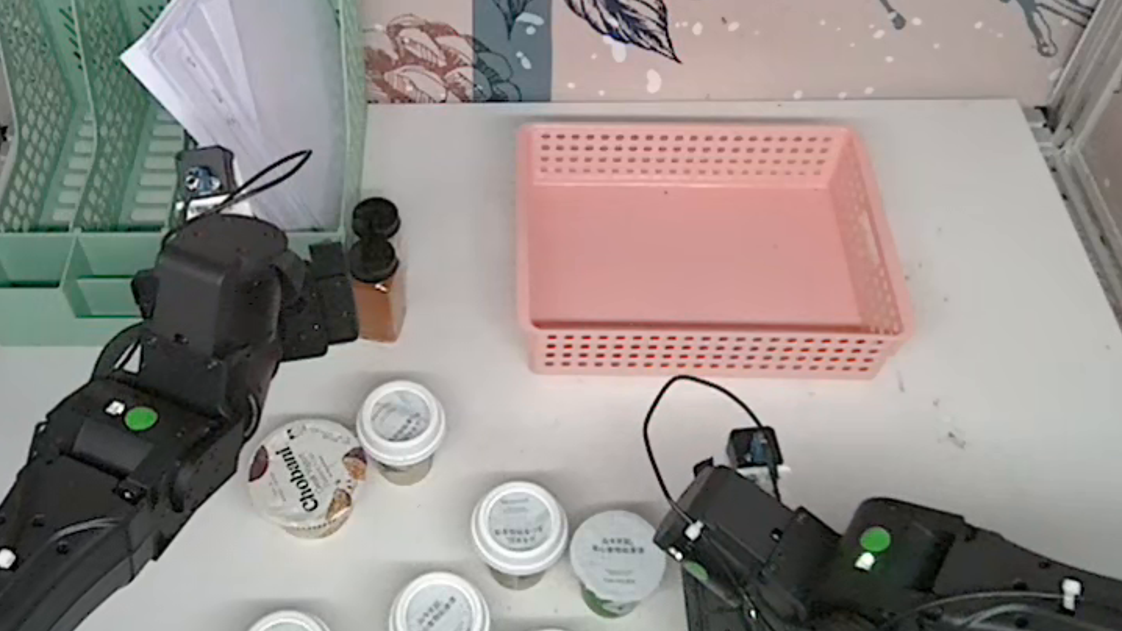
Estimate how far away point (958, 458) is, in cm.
98.7
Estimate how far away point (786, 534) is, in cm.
63.7
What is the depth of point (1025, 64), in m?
1.241
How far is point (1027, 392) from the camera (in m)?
1.016
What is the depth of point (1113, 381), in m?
1.031
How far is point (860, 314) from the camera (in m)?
1.074
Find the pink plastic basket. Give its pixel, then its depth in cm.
(657, 249), 113.5 cm
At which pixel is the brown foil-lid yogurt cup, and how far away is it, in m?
(307, 477), 0.913 m
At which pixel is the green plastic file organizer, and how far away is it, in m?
(77, 135), 1.232 m
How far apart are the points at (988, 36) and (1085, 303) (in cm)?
31.1
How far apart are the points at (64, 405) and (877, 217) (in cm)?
75.6
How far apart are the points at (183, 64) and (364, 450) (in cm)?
34.7
